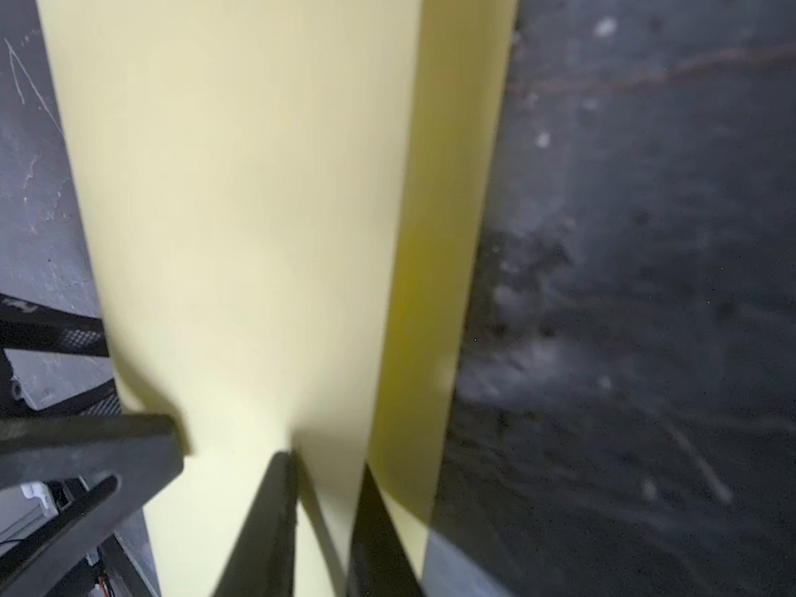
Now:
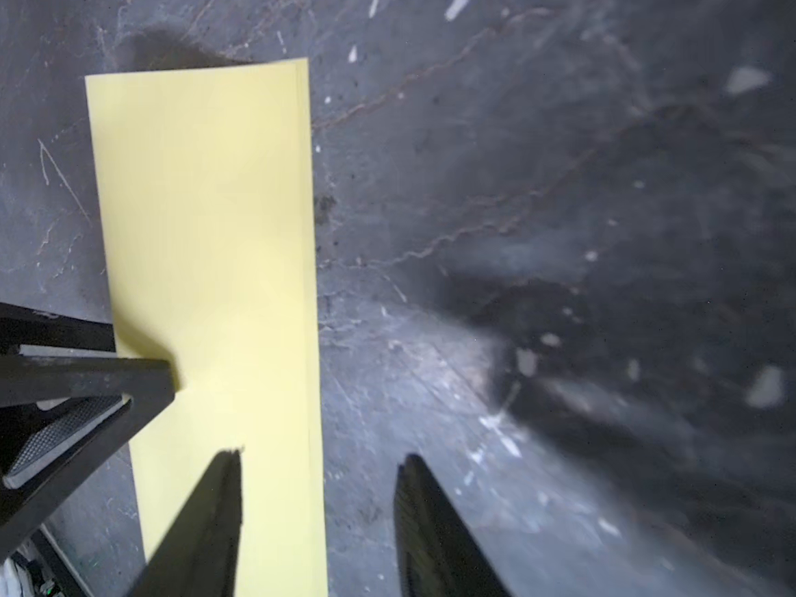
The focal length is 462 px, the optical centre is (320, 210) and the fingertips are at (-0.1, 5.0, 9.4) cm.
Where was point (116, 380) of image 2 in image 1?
[91, 456]
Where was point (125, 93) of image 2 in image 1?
out of view
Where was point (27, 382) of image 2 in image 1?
out of view
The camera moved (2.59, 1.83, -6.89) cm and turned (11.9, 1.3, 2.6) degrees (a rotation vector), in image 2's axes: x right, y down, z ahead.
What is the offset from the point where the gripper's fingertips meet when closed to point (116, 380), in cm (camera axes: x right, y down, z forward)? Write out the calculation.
Match in image 1: (91, 456)
Lens distortion: small
With the camera's turn undone = (91, 456) rotated by (-11.9, -1.3, -2.6) degrees = (57, 614)
Parallax in y = 614 - 380 = 234 px
Pixels from centre = 614 - 210 = 404 px
Depth = (focal length * move down - pixels from centre * move ahead) / parallax = (462 * 1.83 - 404 * (-6.89)) / 234 = (845.46 - (-2783.56)) / 234 = 3629.02 / 234 = 15.5 cm
Right of the camera ≈ -6.8 cm
Down from the camera ≈ 5.3 cm
Offset = (right, down, depth) - fingertips = (-6.8, 5.3, 15.5) - (-0.1, 5.0, 9.4) = (-6.7, 0.3, 6.1) cm
Between the fingers? no
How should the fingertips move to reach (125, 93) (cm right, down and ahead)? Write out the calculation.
Match in image 1: out of view, so can't triangulate
Estimated depth ≈ 16.2 cm
Right of the camera ≈ -6.8 cm
Down from the camera ≈ -3.9 cm
Offset = (right, down, depth) - fingertips = (-6.8, -3.9, 16.2) - (-0.1, 5.0, 9.4) = (-6.7, -8.9, 6.8) cm
Between the fingers? no
